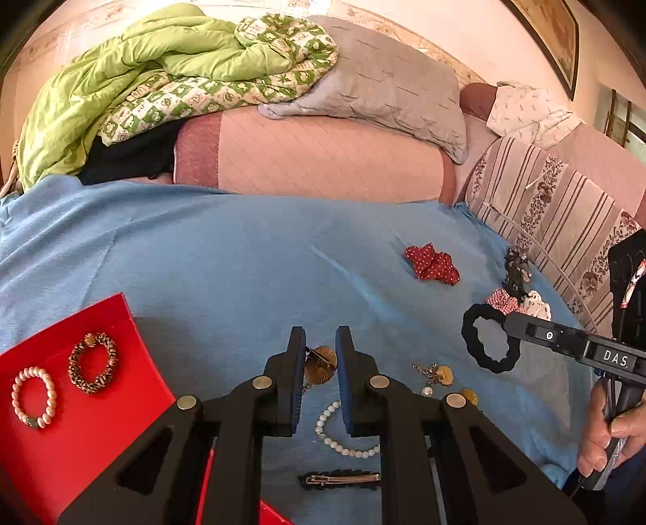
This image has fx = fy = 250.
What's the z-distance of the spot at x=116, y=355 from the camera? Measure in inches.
6.1 inches

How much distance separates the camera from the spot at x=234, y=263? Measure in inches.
11.8 inches

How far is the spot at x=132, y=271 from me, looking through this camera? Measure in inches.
9.5 inches

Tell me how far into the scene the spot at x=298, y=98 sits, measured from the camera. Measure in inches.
17.8 inches

